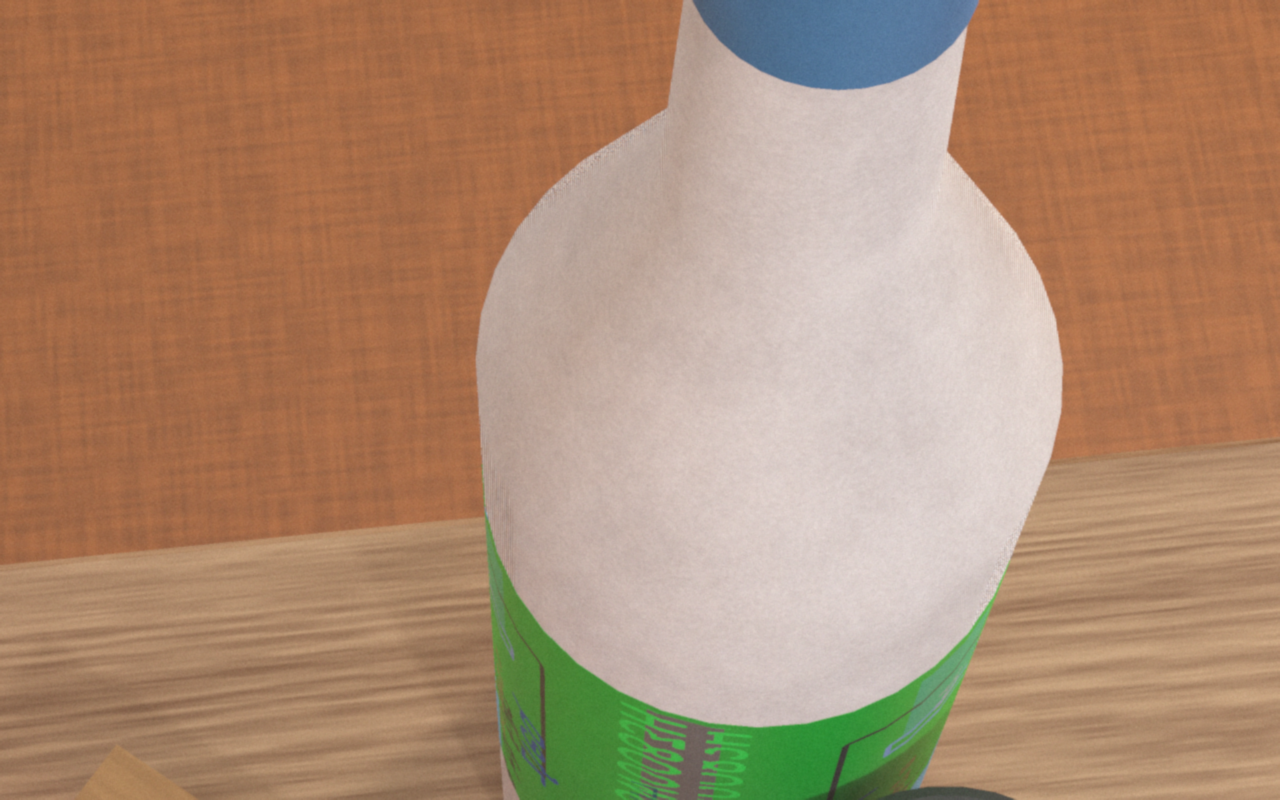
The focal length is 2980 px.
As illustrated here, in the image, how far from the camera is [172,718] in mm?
558

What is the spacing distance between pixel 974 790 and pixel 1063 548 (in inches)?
5.69

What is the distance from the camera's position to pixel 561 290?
0.361 m

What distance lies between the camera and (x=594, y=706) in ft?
1.372

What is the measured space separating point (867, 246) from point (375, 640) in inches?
10.26

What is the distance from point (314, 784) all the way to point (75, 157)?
1087 millimetres

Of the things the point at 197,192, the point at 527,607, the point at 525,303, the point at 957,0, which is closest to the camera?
the point at 957,0

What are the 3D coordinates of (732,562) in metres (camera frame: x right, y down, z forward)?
(0.011, 0.020, 0.361)

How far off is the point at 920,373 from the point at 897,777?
129 mm

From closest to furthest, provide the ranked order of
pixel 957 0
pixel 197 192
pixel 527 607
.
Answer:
pixel 957 0 < pixel 527 607 < pixel 197 192

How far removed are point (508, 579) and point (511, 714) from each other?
0.066 m

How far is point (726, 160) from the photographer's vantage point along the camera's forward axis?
1.019 feet

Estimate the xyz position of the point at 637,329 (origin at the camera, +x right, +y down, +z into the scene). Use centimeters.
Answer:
(0.0, -0.8, 34.6)

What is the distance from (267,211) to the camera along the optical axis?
158.4 cm

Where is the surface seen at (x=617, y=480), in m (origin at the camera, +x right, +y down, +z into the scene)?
(-0.003, 0.010, 0.361)

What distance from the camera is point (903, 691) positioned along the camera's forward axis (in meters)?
0.408

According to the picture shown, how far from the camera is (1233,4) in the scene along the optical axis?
165.0cm

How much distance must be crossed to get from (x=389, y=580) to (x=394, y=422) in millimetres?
972

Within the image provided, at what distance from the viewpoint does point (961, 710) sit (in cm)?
56.2

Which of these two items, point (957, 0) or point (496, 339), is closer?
point (957, 0)

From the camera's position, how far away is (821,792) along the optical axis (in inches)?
17.31

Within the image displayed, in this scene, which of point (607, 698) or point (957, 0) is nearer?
point (957, 0)
